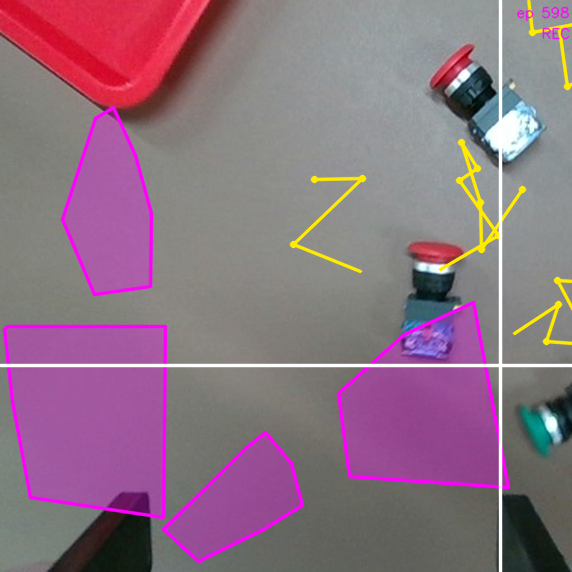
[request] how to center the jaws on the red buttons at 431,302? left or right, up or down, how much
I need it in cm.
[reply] The offset is 5.7 centimetres right and 2.9 centimetres up.
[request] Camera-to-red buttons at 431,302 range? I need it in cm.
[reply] Looks like 40.0 centimetres.
